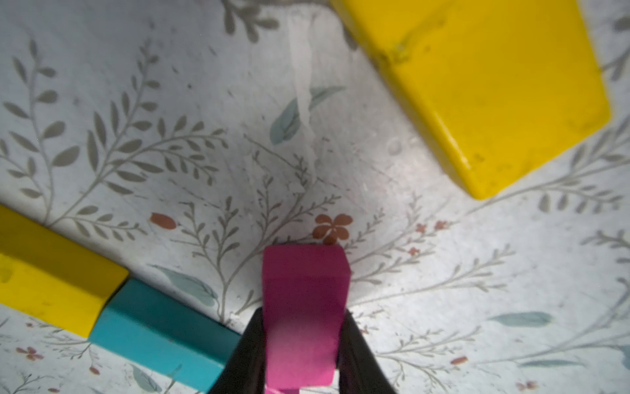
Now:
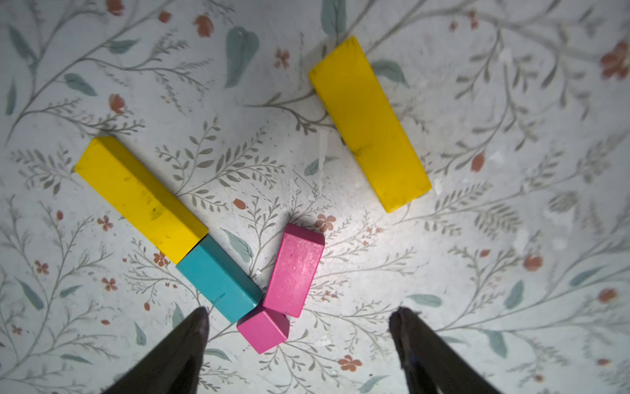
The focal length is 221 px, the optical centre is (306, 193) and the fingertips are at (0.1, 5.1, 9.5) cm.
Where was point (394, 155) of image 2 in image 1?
[514, 38]
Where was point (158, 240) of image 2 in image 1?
[35, 310]
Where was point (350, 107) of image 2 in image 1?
out of view
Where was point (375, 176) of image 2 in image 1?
[450, 118]
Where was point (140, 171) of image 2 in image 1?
out of view
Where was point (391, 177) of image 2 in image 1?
[498, 111]
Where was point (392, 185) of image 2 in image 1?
[499, 133]
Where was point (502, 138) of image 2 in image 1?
out of view
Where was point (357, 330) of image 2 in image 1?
[403, 366]
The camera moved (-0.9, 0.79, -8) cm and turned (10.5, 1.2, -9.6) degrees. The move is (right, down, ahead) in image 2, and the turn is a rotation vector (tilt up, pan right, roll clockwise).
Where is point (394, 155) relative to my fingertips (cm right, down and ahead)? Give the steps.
Same point in image 1: (514, 38)
Lens distortion: small
Without the rotation = (514, 38) rotated by (-10.5, -1.2, 9.6) degrees = (505, 125)
Parallax in x = 505 - 394 = 111 px
Pixels from centre = 505 - 306 = 199 px
Depth = (focal length × move right - pixels from centre × move ahead) / parallax = (221 × (-0.9) - 199 × (-8)) / 111 = (-198.9 - (-1592)) / 111 = 1393.1 / 111 = 12.6 cm
Right of the camera ≈ 5.0 cm
Down from the camera ≈ -2.0 cm
From the fingertips = (right, down, depth) - fingertips = (5.0, -2.0, 12.6) - (0.1, 5.1, 9.5) = (4.9, -7.1, 3.1) cm
Between the fingers? no
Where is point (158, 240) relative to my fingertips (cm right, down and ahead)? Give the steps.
Same point in image 1: (35, 310)
Lens distortion: small
Without the rotation = (35, 310) rotated by (-10.5, -1.2, 9.6) degrees = (-29, 315)
Parallax in x = -29 - 158 = -187 px
Pixels from centre = -29 - 306 = -335 px
Depth = (focal length × move right - pixels from centre × move ahead) / parallax = (221 × (-0.9) - (-335) × (-8)) / (-187) = (-198.9 - 2680) / (-187) = -2878.9 / (-187) = 15.4 cm
Right of the camera ≈ -10.3 cm
Down from the camera ≈ 3.1 cm
From the fingertips = (right, down, depth) - fingertips = (-10.3, 3.1, 15.4) - (0.1, 5.1, 9.5) = (-10.4, -2.0, 5.9) cm
Between the fingers? no
